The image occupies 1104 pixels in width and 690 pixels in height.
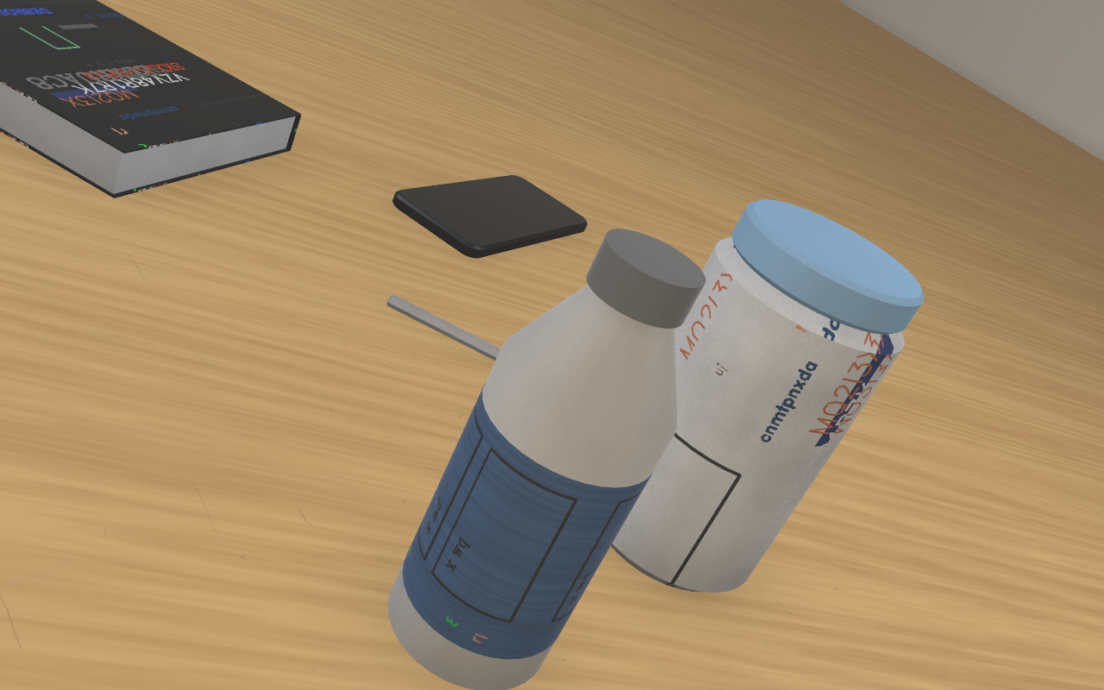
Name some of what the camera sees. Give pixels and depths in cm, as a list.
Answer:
- phone (489,214): 62.8 cm

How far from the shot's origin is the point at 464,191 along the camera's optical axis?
643 mm

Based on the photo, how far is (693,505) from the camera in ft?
1.22

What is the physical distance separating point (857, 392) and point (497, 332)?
0.21 m

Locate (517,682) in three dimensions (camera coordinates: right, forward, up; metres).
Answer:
(-0.011, 0.318, -0.107)

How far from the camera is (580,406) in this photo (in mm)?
266

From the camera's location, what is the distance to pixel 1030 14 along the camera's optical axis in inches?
140.57

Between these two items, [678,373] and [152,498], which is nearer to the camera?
[152,498]

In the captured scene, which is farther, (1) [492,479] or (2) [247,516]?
(2) [247,516]

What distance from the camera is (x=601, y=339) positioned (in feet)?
0.88

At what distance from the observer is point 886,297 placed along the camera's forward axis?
0.34 meters

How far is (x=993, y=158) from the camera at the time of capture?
201.7 cm

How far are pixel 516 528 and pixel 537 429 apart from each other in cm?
3.2

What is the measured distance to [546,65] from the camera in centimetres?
108.1

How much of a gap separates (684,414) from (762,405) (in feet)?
0.10

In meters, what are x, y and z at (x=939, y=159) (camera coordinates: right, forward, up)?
(0.654, 1.691, 0.312)

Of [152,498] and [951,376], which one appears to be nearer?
[152,498]

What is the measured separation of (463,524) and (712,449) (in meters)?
0.11
